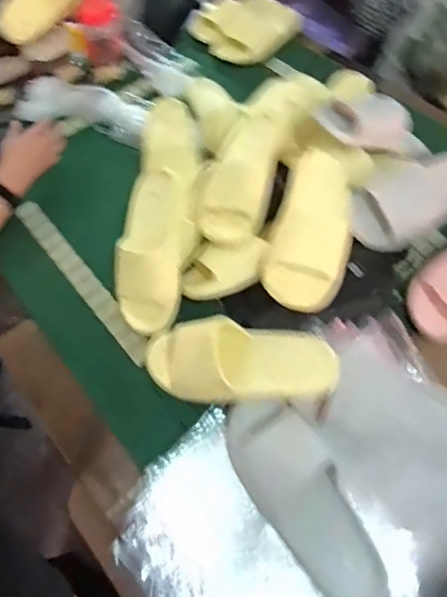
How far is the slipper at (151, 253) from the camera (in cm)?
77.6
